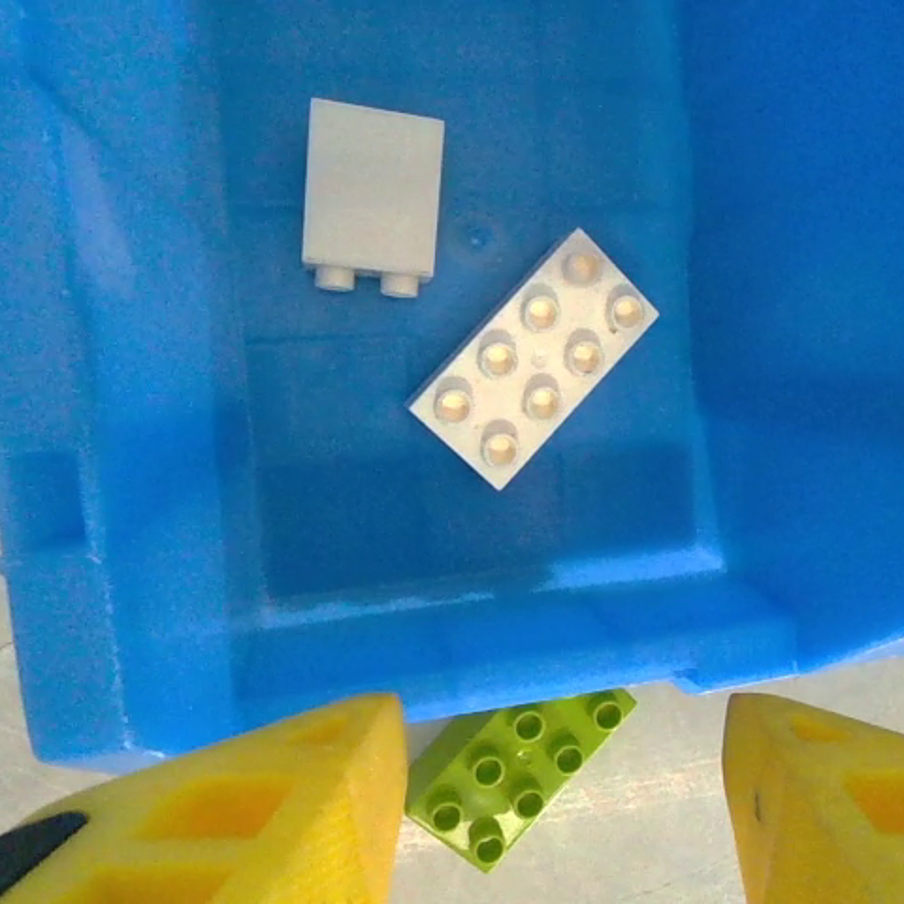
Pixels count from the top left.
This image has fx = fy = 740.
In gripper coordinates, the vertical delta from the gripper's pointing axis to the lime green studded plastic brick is 0.090 m down.
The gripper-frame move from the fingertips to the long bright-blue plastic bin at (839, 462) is 0.061 m to the right, 0.000 m up and 0.076 m forward.
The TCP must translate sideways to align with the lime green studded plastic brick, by 0.016 m to the left.
